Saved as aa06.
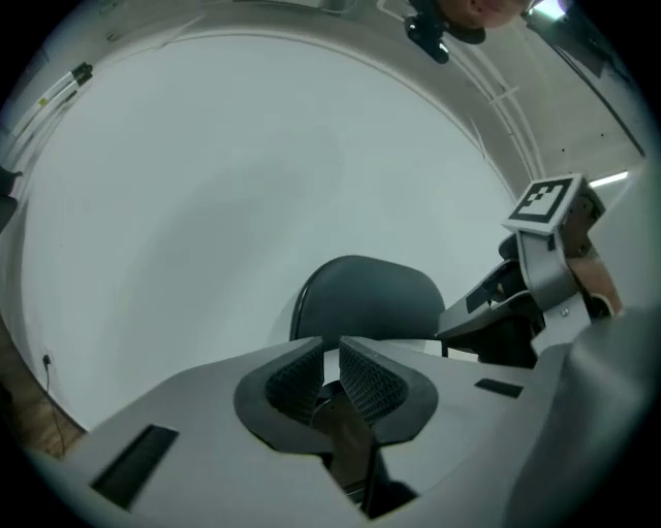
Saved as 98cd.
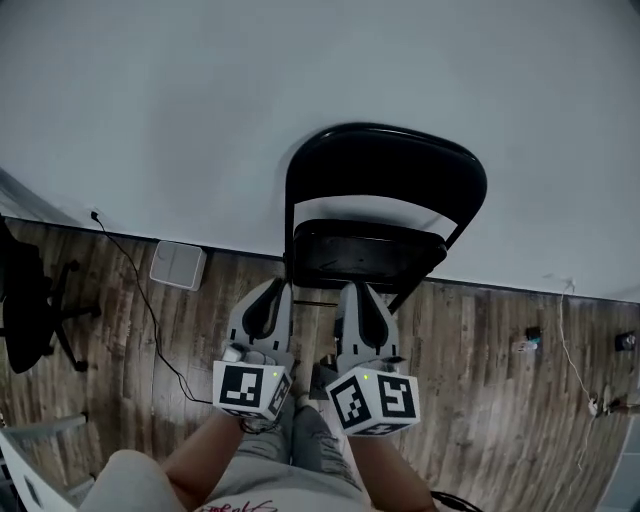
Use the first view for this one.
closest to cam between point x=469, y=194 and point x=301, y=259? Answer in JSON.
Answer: {"answer": "point x=301, y=259"}
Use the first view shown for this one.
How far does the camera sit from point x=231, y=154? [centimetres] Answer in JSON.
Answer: {"answer_cm": 26.3}
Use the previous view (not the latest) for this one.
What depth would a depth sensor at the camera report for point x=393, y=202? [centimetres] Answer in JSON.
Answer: {"answer_cm": 38.3}
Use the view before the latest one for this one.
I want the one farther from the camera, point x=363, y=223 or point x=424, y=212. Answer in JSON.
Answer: {"answer": "point x=424, y=212"}
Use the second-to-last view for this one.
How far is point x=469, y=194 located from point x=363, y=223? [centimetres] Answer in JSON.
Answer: {"answer_cm": 65.3}
